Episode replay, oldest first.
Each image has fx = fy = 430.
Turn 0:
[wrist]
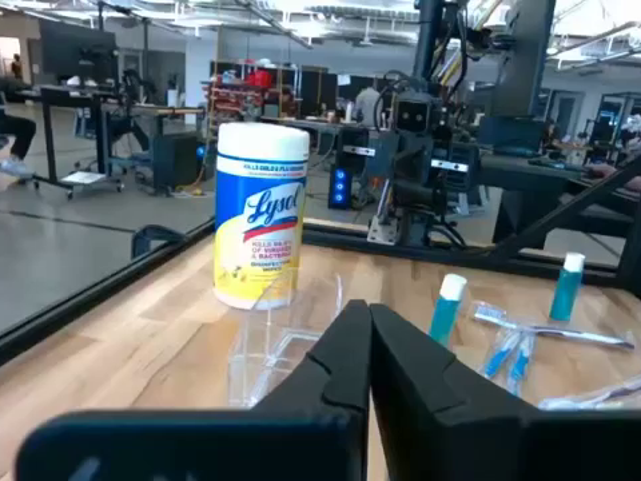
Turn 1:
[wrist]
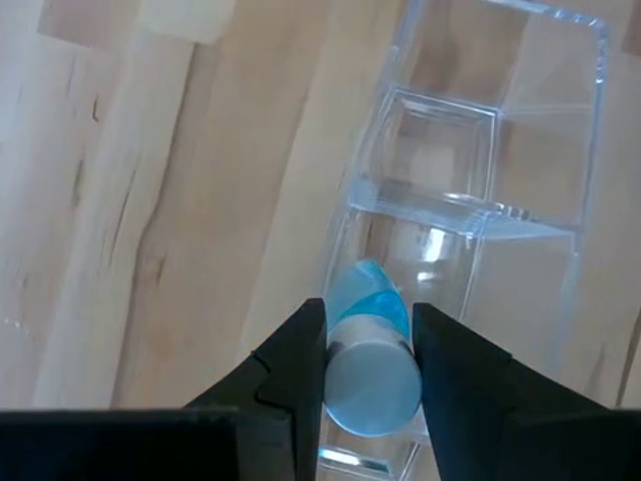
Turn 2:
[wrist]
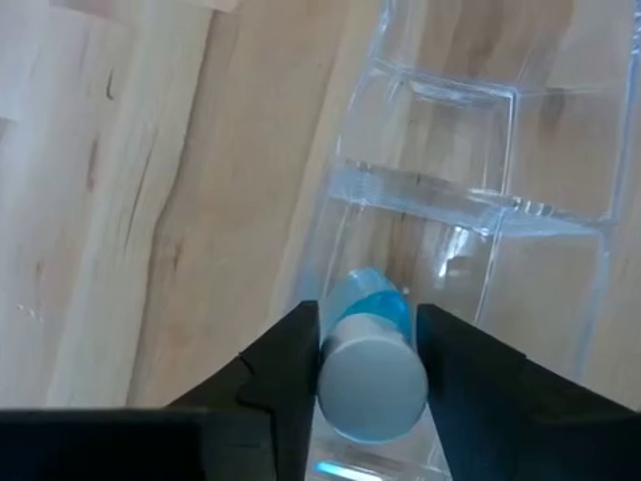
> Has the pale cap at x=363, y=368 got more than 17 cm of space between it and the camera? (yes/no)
no
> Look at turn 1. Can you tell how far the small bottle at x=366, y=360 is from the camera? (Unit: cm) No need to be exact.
Roughly 9 cm.
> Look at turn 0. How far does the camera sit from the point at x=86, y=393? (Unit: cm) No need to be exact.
36 cm, roughly.
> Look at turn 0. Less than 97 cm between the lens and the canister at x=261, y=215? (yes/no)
yes
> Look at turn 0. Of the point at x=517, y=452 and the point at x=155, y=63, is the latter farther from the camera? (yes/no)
yes
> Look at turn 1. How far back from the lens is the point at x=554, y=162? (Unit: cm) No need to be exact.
About 20 cm from the camera.
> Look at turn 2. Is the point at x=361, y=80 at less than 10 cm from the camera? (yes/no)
no
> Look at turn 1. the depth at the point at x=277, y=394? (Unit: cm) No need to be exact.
It's about 6 cm away.
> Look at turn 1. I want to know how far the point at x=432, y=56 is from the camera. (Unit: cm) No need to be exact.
20 cm, roughly.
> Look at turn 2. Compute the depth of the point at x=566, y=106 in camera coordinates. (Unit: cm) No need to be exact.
About 18 cm from the camera.
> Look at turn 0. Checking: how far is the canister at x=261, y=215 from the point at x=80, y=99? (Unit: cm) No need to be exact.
About 360 cm, straight-line.
